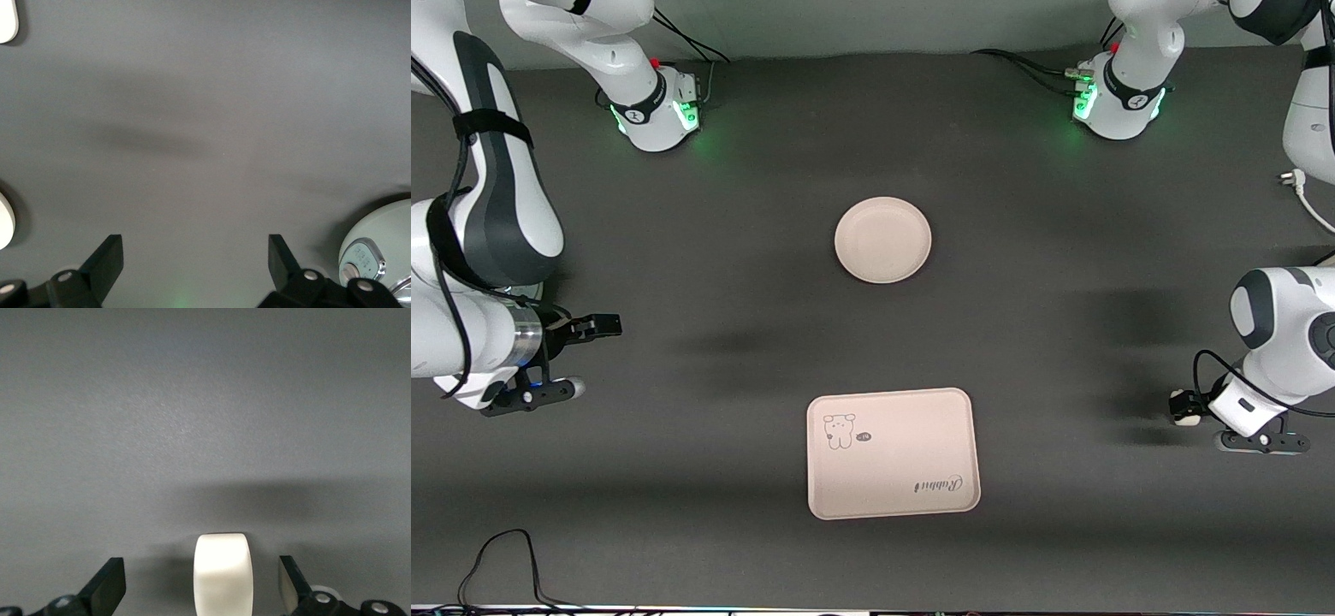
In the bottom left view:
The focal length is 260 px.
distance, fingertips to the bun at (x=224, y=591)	1.8 cm
